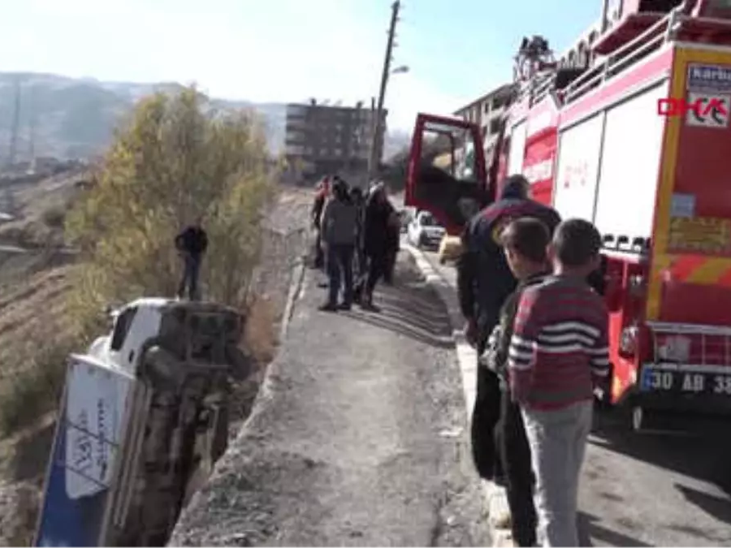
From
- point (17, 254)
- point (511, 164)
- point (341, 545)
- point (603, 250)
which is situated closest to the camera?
point (341, 545)

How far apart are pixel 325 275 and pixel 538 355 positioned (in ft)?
41.6

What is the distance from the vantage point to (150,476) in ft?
26.3

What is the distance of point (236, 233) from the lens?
107 ft

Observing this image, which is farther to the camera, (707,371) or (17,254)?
(17,254)

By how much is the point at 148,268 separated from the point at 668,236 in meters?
28.3

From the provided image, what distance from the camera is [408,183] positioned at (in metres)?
13.8

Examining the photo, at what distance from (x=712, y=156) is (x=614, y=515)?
2.05m

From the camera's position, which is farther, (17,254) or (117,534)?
(17,254)

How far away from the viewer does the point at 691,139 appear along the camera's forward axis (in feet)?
19.3

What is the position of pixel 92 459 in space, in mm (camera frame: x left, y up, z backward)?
(2013, -1370, -8149)

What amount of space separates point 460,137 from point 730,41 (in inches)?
288

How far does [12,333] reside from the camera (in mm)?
44859

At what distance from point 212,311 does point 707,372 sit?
11.6 ft

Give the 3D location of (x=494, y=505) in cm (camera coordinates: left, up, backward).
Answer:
(-69, -125, -593)

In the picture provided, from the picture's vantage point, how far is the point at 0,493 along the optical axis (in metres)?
21.0

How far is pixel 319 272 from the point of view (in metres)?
18.7

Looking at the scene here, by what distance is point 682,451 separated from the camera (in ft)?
25.8

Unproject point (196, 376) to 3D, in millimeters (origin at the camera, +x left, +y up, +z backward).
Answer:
(1180, -716, -7737)

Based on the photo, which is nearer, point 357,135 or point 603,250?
point 603,250

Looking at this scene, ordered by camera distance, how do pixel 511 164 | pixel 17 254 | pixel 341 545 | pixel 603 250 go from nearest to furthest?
pixel 341 545 → pixel 603 250 → pixel 511 164 → pixel 17 254

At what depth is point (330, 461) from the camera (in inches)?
291

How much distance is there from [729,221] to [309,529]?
2825 mm
